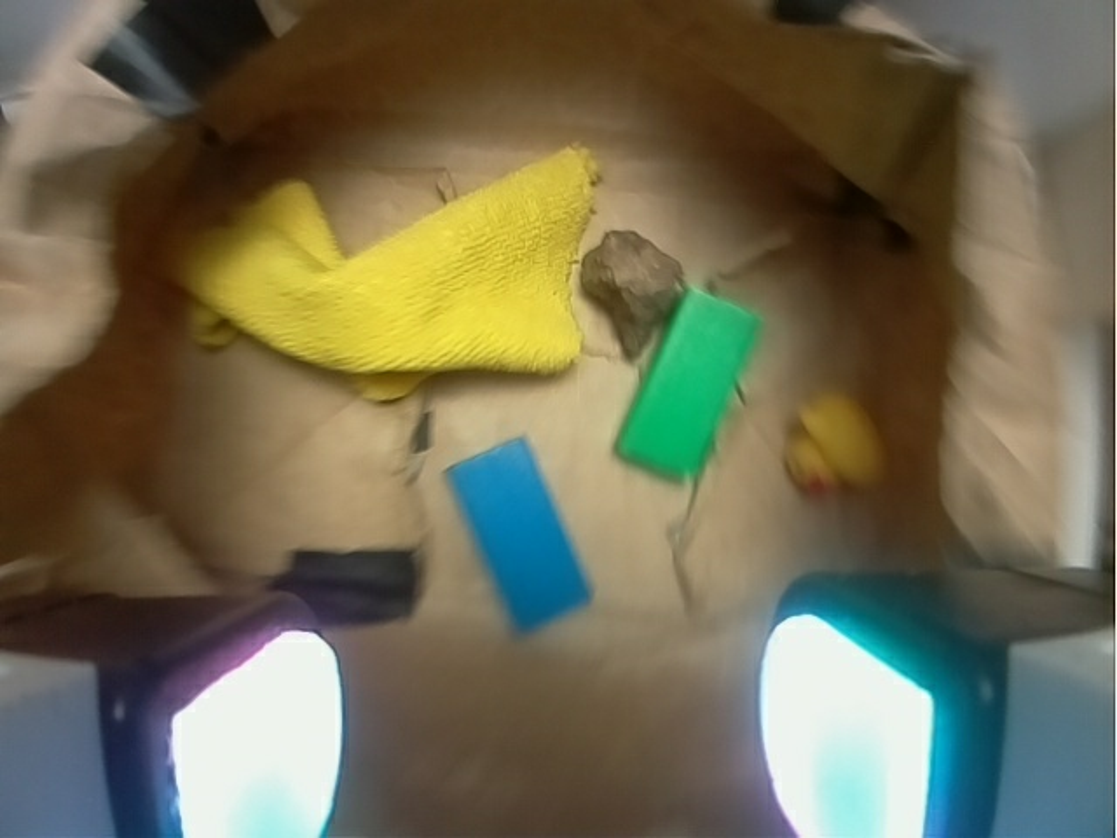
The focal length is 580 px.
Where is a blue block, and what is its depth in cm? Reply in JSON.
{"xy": [501, 493], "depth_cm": 19.3}
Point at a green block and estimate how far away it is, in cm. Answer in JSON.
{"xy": [669, 432], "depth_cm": 19.5}
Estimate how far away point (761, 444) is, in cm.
20.8
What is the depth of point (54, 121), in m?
0.104
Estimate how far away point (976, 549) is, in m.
0.112
